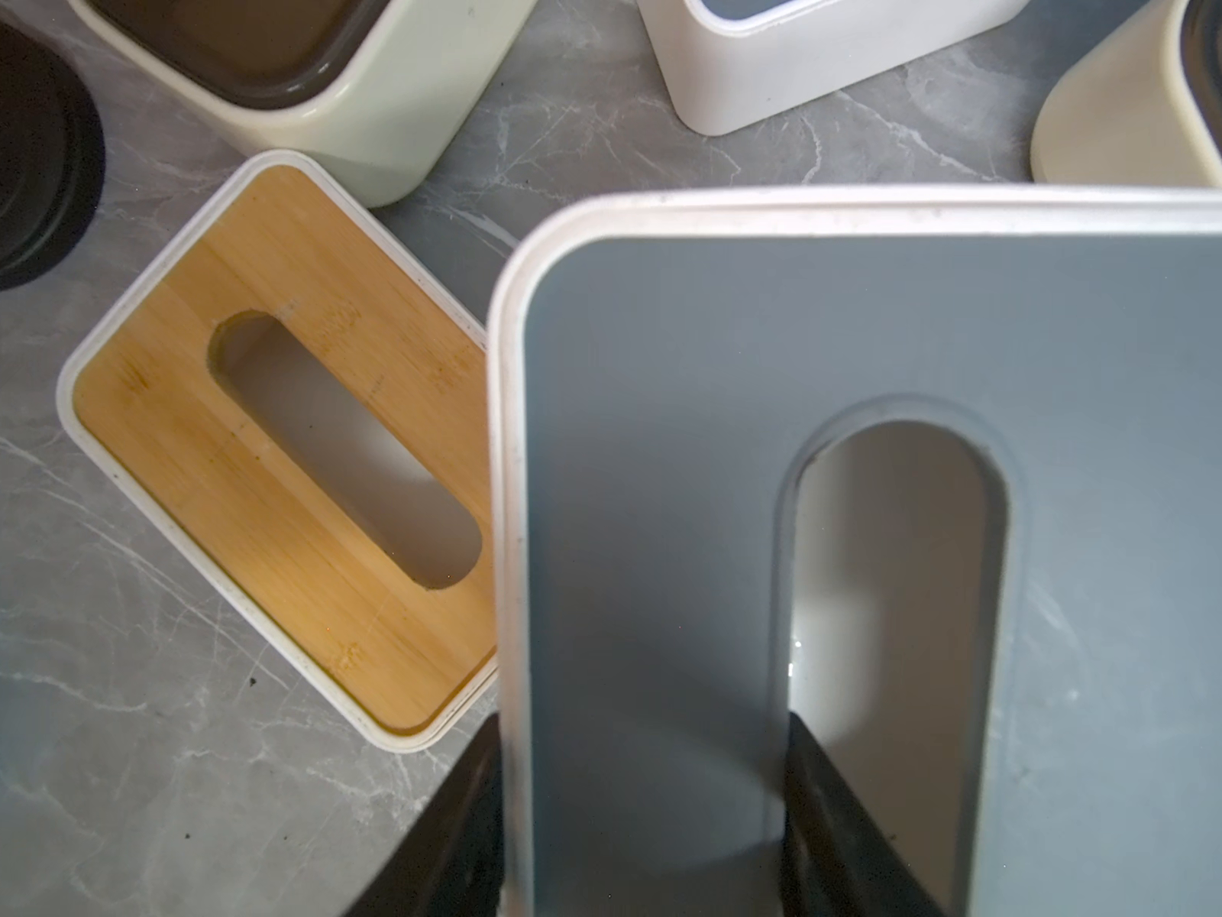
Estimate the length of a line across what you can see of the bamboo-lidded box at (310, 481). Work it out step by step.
Physical size ≈ 12.6 cm
Edges: (211, 581), (473, 319)
Apparent size = √((473 - 211)² + (581 - 319)²) = 371 px
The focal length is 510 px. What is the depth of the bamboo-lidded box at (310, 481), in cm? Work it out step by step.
Distance = focal length × physical size / apparent size = 510 × 12.6 / 371 = 17.3 cm
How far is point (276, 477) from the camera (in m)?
0.183
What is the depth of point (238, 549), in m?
0.181
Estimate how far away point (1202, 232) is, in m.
0.072
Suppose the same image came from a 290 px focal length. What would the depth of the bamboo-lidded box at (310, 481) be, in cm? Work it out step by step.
Distance = focal length × physical size / apparent size = 290 × 12.6 / 371 = 9.8 cm
